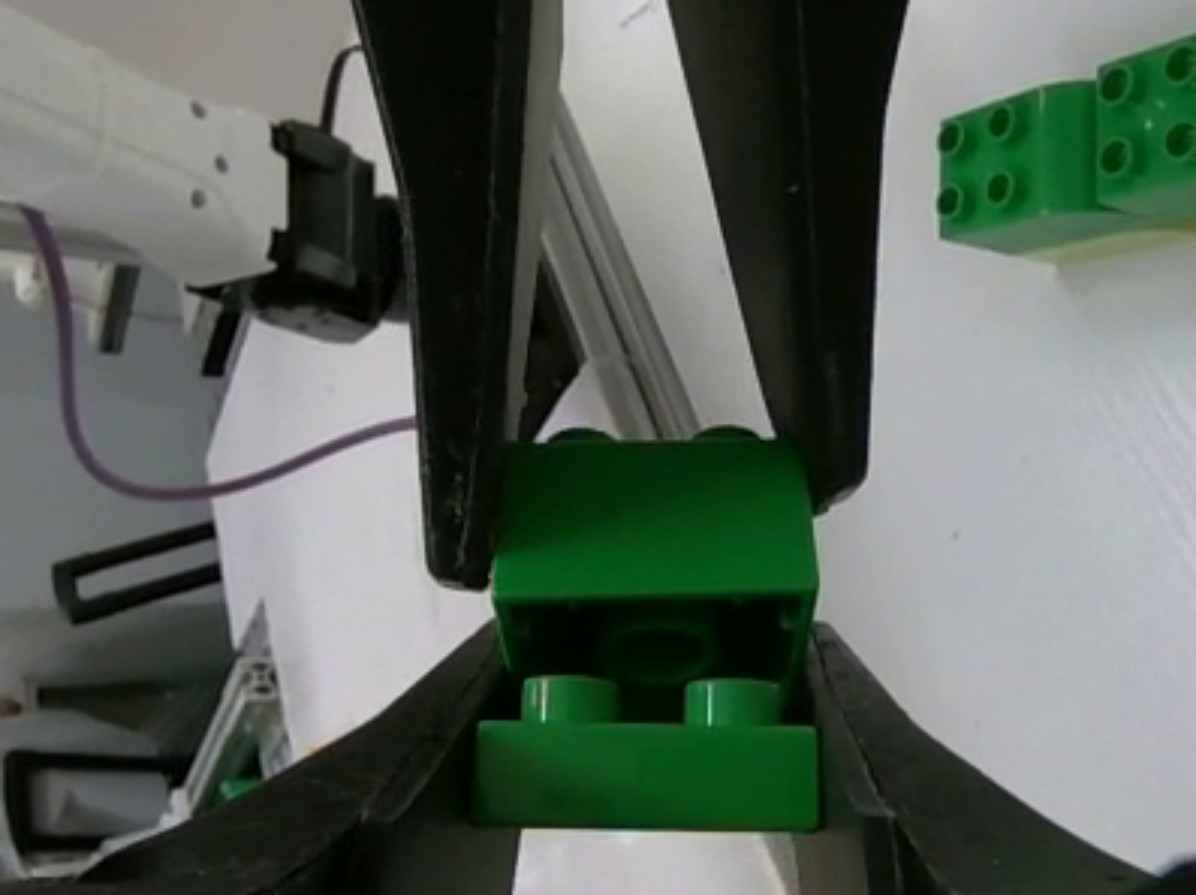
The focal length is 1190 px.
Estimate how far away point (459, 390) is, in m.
0.11
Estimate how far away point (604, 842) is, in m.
0.51
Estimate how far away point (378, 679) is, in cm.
75.0
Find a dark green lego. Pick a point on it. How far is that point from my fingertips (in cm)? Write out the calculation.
Where the fingertips would meet: pixel (660, 647), depth: about 14.9 cm
Dark green lego: pixel (1019, 158), depth: about 28.5 cm
Ahead = object depth - fingertip depth = 28.5 - 14.9 = 13.6 cm
Right of the fingertips: about 8.1 cm
Down from the fingertips: about -10.0 cm
Total distance = sqrt(ahead^2 + right^2 + down^2) = sqrt(13.6^2 + 8.1^2 + (-10.0)^2) = 18.7 cm
